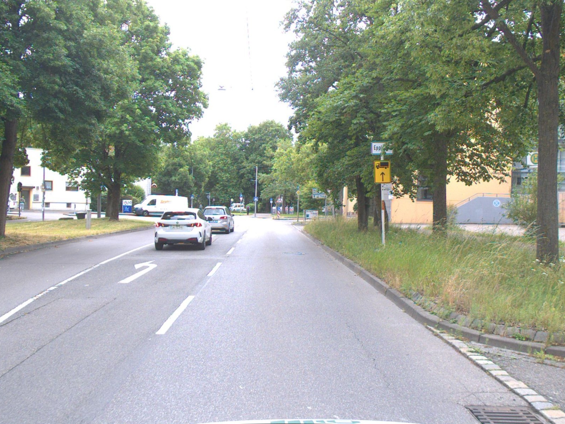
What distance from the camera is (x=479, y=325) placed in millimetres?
6969

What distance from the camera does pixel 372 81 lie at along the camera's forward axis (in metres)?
16.5

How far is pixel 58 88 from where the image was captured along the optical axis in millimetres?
18184

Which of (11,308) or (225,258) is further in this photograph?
(225,258)

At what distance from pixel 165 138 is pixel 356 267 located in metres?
27.3

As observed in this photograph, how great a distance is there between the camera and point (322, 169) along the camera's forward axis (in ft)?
87.1

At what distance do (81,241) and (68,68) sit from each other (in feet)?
29.3

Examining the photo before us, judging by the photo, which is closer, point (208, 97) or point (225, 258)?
point (225, 258)

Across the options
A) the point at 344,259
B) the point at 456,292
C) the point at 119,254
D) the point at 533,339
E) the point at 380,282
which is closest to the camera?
the point at 533,339

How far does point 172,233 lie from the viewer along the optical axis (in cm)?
1985

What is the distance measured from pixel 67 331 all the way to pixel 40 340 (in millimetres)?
506

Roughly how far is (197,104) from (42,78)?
77.2ft

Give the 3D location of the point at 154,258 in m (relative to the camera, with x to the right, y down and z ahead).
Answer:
(-3.92, 1.37, 17.53)

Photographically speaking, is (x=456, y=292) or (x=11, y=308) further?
(x=11, y=308)

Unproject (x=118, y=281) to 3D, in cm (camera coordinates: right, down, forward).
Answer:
(-354, 142, 1235)

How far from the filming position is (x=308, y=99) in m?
24.3

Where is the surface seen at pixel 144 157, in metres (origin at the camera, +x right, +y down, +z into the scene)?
(-9.14, -3.49, 37.94)

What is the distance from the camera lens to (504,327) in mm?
6701

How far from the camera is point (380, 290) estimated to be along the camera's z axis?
434 inches

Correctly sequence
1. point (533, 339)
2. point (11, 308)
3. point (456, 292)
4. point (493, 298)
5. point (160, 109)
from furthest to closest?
1. point (160, 109)
2. point (11, 308)
3. point (456, 292)
4. point (493, 298)
5. point (533, 339)

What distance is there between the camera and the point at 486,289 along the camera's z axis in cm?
757

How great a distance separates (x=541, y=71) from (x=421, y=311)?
195 inches

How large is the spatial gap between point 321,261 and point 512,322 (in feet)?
33.8
